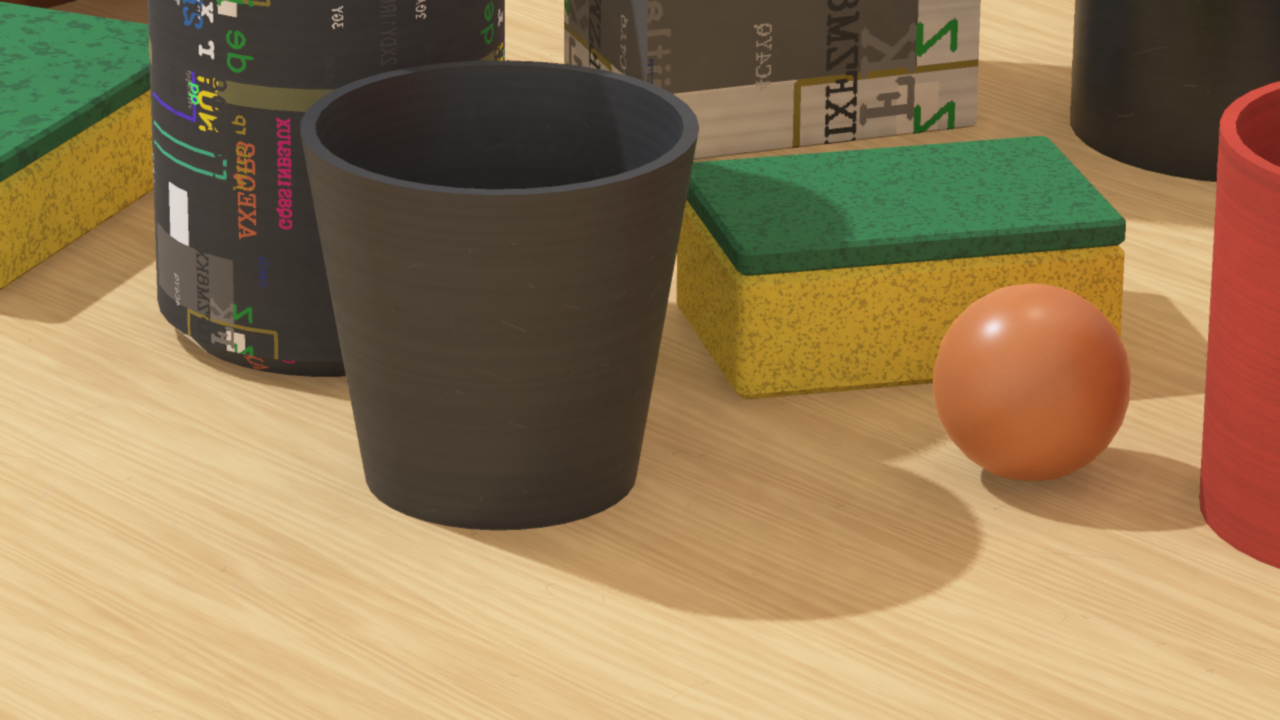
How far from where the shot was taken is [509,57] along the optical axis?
1234mm

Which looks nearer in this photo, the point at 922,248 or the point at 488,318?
the point at 488,318

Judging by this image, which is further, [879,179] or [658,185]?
[879,179]

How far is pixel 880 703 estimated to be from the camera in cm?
89.9

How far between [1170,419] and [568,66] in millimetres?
147

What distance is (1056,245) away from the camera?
1032 millimetres

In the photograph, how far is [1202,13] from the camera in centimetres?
114.0

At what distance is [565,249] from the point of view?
3.078ft

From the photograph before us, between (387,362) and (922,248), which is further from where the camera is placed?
(922,248)

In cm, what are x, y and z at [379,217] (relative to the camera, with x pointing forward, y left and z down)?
(94.0, 5.0, -2.7)

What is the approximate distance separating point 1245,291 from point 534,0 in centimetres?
37.1

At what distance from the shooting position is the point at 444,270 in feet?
3.081

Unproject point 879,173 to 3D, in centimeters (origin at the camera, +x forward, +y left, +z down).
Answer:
(105.9, -5.2, -4.0)

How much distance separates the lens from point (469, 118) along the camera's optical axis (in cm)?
100.0

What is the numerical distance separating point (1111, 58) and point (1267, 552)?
233mm

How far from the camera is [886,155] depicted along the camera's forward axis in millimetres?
1070

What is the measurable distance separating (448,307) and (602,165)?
0.067m
